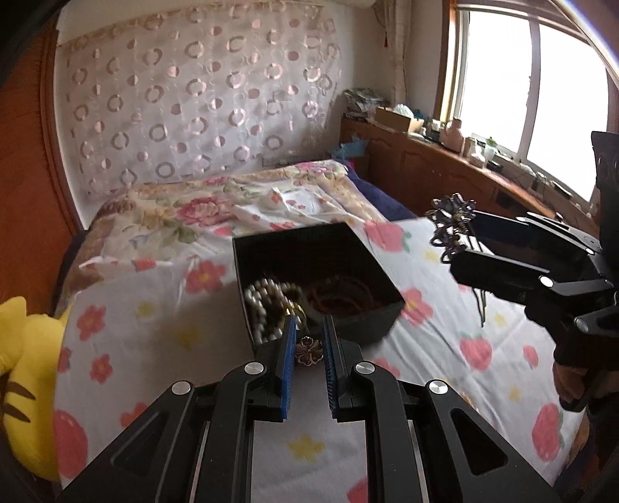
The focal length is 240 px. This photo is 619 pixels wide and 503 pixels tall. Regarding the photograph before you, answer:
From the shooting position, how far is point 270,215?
88.6cm

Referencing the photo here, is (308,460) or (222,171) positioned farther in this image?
(222,171)

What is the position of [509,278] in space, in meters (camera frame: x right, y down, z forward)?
(0.086, 0.007, 0.075)

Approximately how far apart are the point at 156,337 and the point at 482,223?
0.296m

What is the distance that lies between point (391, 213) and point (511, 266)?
3.157ft

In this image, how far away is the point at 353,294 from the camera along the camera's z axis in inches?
9.42

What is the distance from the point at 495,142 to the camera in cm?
103.4

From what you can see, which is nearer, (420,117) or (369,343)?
(369,343)

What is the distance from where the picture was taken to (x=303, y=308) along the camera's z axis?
0.216m

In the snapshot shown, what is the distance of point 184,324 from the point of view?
212 mm

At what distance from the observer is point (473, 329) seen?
225 millimetres

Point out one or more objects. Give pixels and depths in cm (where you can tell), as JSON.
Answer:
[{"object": "pearl necklace", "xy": [263, 306]}, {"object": "folded floral quilt", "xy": [217, 209], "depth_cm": 90.8}, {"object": "black open box", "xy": [348, 255], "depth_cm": 26.0}, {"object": "flower pendant", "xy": [308, 350]}, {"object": "wooden cabinet", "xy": [445, 170], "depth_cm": 119.1}, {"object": "dark red bead string", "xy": [344, 294]}]

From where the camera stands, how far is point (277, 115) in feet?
5.430

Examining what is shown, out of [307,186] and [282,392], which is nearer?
[282,392]

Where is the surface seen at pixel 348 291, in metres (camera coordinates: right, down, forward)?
(0.041, 0.030, 0.242)

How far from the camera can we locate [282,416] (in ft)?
0.210

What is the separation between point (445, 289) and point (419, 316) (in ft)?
0.227

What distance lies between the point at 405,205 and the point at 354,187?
663 mm
